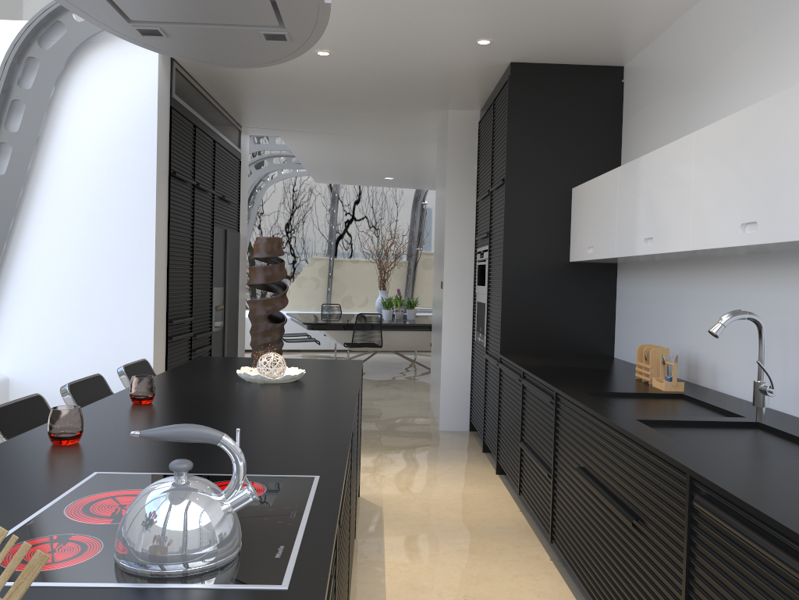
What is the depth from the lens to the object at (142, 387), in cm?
268.0
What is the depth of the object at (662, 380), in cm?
343.3
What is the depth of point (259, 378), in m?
3.35
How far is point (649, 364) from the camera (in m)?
3.63
